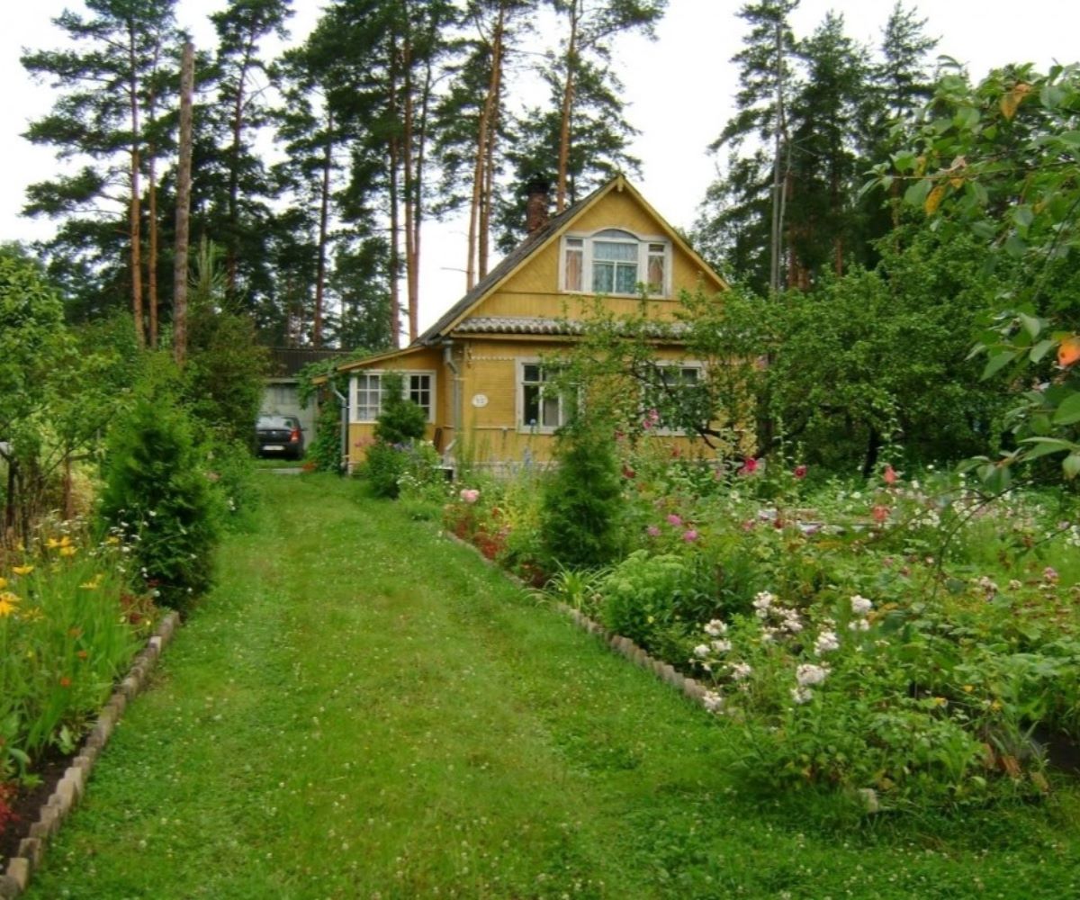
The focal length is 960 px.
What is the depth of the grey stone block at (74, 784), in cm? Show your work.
Opposite edges: (69, 766), (81, 796)
True size: about 14.2 cm
Apparent size = sqrt((81 - 69)^2 + (796 - 766)^2) = 32 px
Distance = focal length * true size / apparent size = 960 * 14.2 / 32 = 426.0 cm
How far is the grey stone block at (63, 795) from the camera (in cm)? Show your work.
Opposite edges: (73, 783), (57, 809)
True size: about 13.0 cm
Apparent size = sqrt((73 - 57)^2 + (809 - 783)^2) = 31 px
Distance = focal length * true size / apparent size = 960 * 13.0 / 31 = 402.6 cm
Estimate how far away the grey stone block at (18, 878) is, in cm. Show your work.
Opposite edges: (12, 857), (12, 899)
True size: about 15.6 cm
Apparent size = 899 - 857 = 42 px
Distance = focal length * true size / apparent size = 960 * 15.6 / 42 = 356.6 cm
